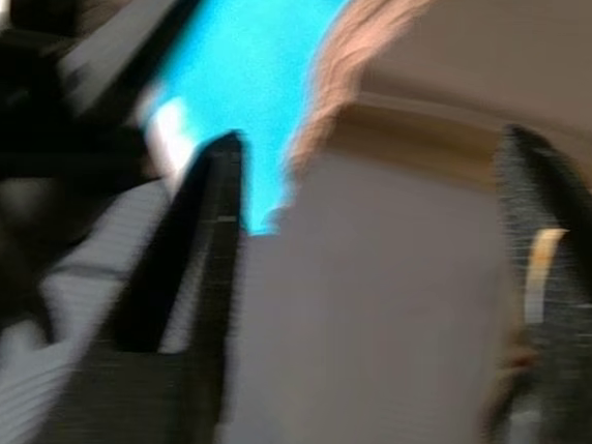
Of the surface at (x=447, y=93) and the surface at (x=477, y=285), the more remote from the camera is the surface at (x=477, y=285).
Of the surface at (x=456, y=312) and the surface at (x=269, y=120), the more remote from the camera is the surface at (x=456, y=312).
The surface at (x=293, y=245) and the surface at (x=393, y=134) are 0.214m apart.
